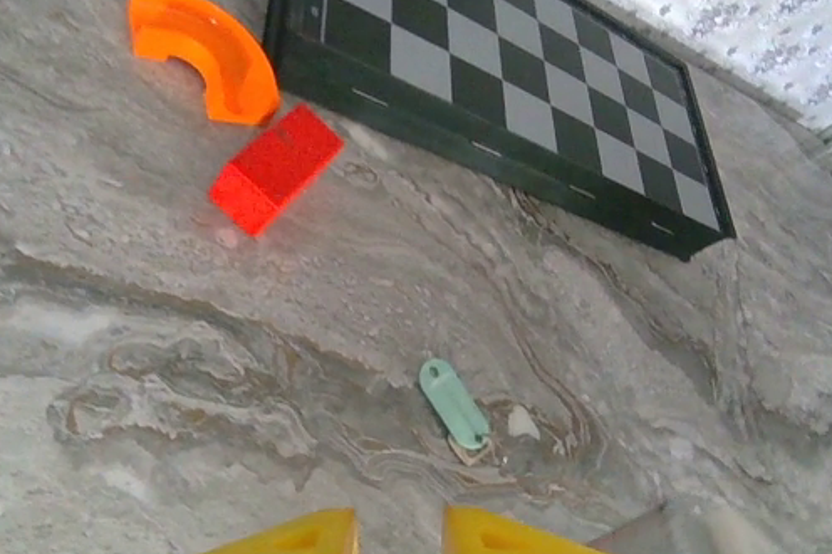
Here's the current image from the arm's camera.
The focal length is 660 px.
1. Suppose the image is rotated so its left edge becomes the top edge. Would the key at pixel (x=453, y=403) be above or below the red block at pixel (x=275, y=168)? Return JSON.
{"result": "below"}
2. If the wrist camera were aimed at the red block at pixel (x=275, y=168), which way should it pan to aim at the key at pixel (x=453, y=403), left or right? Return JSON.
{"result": "right"}
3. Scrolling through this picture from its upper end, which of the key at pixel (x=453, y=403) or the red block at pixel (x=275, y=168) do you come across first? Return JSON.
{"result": "the red block"}
